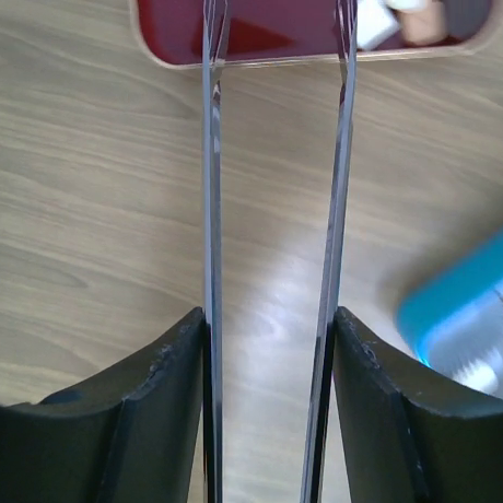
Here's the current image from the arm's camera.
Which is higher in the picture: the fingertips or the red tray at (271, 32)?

the red tray at (271, 32)

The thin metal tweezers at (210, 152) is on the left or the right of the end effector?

left

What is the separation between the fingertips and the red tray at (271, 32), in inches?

9.0

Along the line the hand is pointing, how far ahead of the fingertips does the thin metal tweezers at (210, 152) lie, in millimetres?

180

